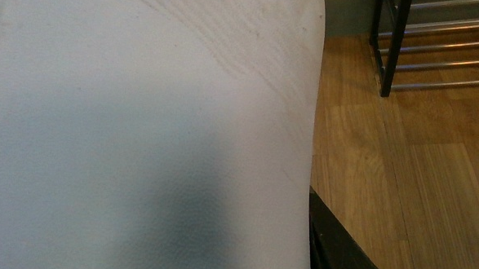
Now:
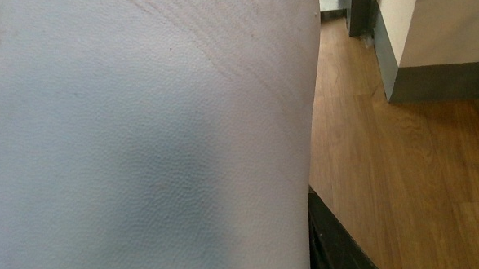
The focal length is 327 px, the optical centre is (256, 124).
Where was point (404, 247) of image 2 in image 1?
[404, 249]
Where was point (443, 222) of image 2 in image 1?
[444, 223]
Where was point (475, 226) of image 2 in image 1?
[477, 228]
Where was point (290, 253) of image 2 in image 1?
on the gripper
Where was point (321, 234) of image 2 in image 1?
on the gripper
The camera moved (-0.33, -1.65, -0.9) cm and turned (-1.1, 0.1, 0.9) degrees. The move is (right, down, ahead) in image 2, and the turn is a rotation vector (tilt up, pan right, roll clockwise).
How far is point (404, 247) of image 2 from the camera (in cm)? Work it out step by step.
In image 1: (404, 249)
Lens distortion: small
Corrected for the turn = (404, 249) rotated by (1.1, -0.1, -0.9) degrees = (404, 239)
Disparity in y = 239 - 247 = -8 px, too small to triangulate
Depth ≈ 55.0 cm
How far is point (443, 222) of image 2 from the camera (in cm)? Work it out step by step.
In image 1: (444, 223)
Lens distortion: small
Corrected for the turn = (444, 223) rotated by (1.1, -0.1, -0.9) degrees = (444, 213)
Disparity in y = 213 - 222 = -9 px, too small to triangulate
Depth ≈ 56.5 cm
